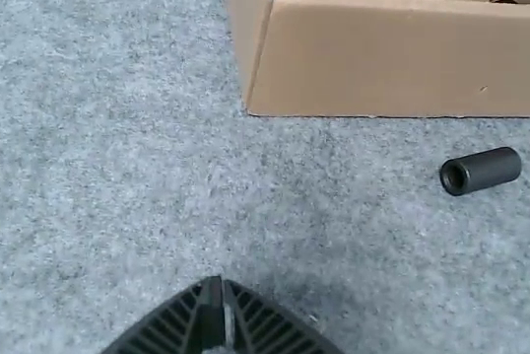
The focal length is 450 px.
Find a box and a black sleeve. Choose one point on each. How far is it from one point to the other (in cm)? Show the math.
Box: at (408, 50), depth ~ 19.6 cm
Black sleeve: at (479, 170), depth ~ 21.1 cm
Difference across the image ~ 6.4 cm
Depth difference = 21.1 - 19.6 = 1.5 cm
Distance = sqrt(difference across the image**2 + depth difference**2) = sqrt(6.4**2 + 1.5**2) = 6.6 cm
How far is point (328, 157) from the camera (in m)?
0.217
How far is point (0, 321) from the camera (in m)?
0.162
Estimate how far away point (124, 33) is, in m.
0.229
